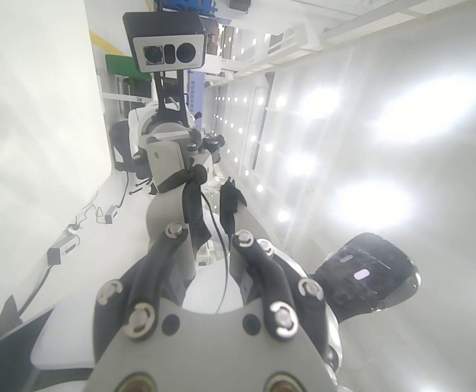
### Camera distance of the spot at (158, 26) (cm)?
14.2 cm.

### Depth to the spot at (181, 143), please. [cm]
17.7 cm.

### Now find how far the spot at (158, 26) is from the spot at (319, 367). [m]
0.222 m.

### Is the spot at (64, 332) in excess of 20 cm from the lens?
Yep.

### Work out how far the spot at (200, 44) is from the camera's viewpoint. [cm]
16.2 cm.

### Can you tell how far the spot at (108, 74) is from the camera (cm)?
206.7 cm.

